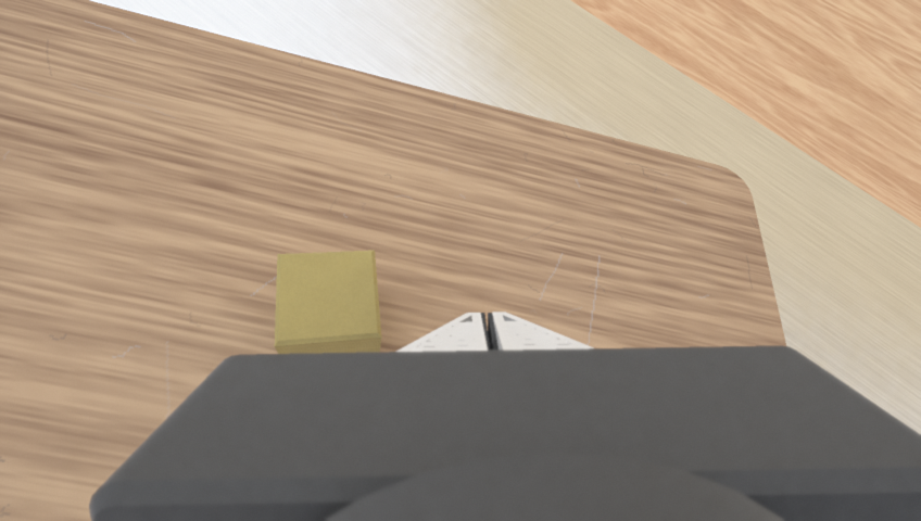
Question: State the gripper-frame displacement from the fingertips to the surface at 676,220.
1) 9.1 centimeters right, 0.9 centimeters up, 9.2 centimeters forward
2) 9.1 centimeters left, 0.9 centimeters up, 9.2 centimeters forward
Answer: 1

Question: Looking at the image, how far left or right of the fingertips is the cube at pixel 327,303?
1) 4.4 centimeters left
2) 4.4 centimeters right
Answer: 1

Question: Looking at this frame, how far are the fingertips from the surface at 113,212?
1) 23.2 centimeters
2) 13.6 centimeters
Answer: 2

